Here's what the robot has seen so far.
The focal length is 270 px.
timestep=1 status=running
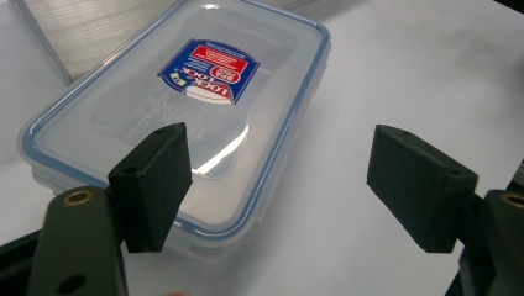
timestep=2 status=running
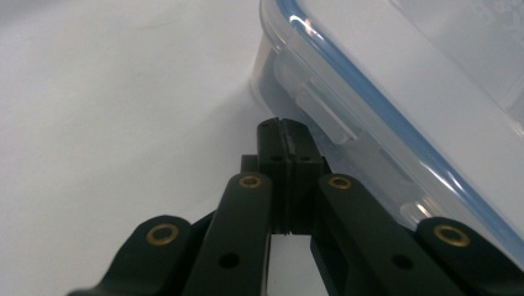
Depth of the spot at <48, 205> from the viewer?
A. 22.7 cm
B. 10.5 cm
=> B
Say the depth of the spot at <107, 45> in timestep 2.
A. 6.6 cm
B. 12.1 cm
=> B
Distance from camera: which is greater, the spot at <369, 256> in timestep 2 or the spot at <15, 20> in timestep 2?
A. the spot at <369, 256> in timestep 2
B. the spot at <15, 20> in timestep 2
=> B
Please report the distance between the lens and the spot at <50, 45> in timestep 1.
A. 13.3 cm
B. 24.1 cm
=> B
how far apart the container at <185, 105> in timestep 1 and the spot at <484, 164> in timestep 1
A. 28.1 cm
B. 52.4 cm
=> A
